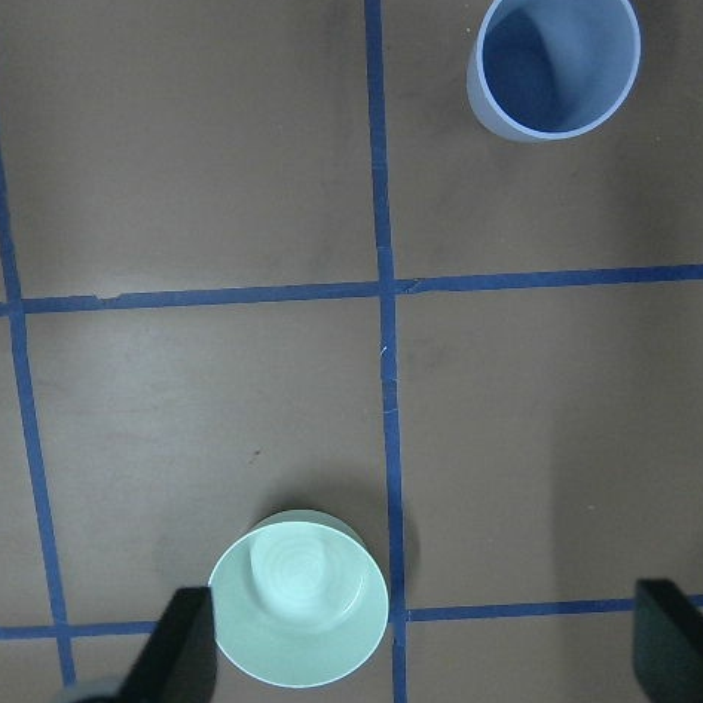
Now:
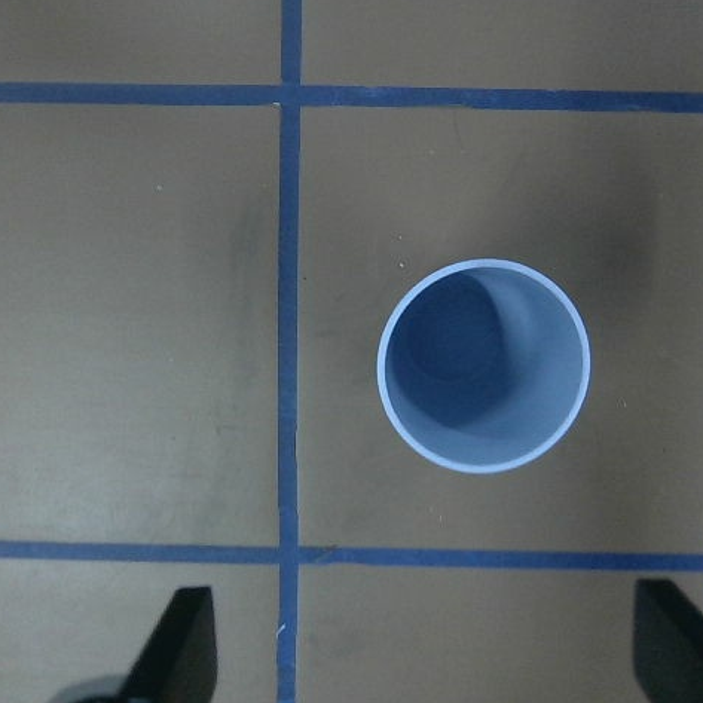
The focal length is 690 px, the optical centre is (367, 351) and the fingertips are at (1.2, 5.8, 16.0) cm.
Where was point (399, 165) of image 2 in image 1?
out of view
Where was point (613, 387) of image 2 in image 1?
[648, 125]
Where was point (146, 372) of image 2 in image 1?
[261, 139]
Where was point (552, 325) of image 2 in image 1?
[607, 32]
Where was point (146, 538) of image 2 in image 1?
[269, 281]
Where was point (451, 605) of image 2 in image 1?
[521, 320]
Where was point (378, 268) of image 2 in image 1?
[448, 34]
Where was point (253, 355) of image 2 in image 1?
[348, 118]
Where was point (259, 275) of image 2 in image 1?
[350, 48]
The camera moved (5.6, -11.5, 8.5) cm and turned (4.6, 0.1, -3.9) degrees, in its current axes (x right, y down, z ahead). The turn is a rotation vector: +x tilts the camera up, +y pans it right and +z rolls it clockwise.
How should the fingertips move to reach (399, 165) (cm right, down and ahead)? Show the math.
In image 1: out of view, so can't triangulate
Estimated depth ≈ 34.7 cm
Right of the camera = (x - centre x) · depth / focal length = (399 - 367) · 34.7 / 690 = 1.6 cm
Down from the camera = (y - centre y) · depth / focal length = (165 - 351) · 34.7 / 690 = -9.4 cm
Offset = (right, down, depth) - fingertips = (1.6, -9.4, 34.7) - (1.2, 5.8, 16.0) = (0.4, -15.2, 18.7) cm
Between the fingers? no
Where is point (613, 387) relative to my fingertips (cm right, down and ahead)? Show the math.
In image 1: (648, 125)
Lens distortion: small
Without the rotation = (648, 125) rotated by (-4.6, -0.1, 3.9) degrees = (653, 204)
Shift in y = 204 - 387 = -183 px
Pixels from centre = 204 - 351 = -147 px
Depth = (focal length · move down - pixels from centre · move ahead) / shift = (690 · (-11.5) - (-147) · 8.5) / (-183) = (-7935 - (-1249.5)) / (-183) = -6685.5 / (-183) = 36.5 cm
Right of the camera = (x - centre x) · depth / focal length = (613 - 367) · 36.5 / 690 = 13.0 cm
Down from the camera = (y - centre y) · depth / focal length = (387 - 351) · 36.5 / 690 = 1.9 cm
Offset = (right, down, depth) - fingertips = (13.0, 1.9, 36.5) - (1.2, 5.8, 16.0) = (11.8, -3.9, 20.5) cm
Between the fingers? no
